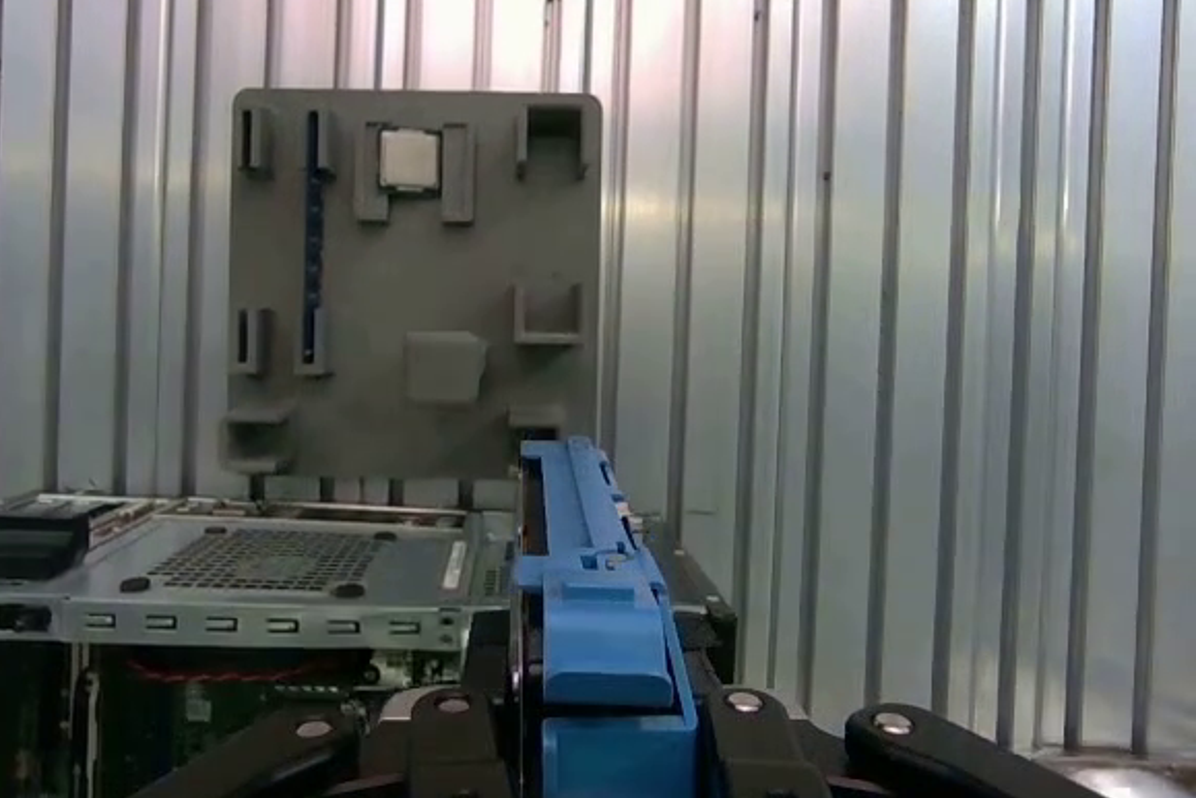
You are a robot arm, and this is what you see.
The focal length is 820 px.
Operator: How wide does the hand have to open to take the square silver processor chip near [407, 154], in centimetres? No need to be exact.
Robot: About 3 centimetres across.
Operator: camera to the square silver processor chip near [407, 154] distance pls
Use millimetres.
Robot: 450 millimetres, roughly.
